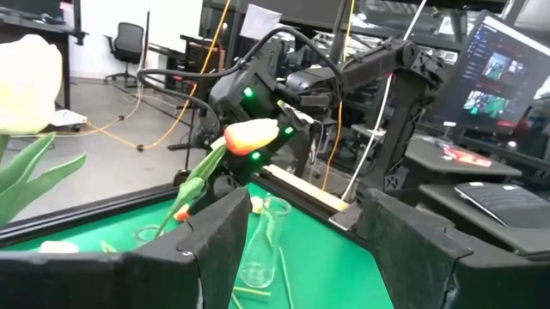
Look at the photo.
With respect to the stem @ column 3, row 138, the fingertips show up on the right side of the frame.
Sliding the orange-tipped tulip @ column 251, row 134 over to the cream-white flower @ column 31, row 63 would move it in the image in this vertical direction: up.
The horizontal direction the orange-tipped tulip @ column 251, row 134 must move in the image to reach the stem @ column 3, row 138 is left.
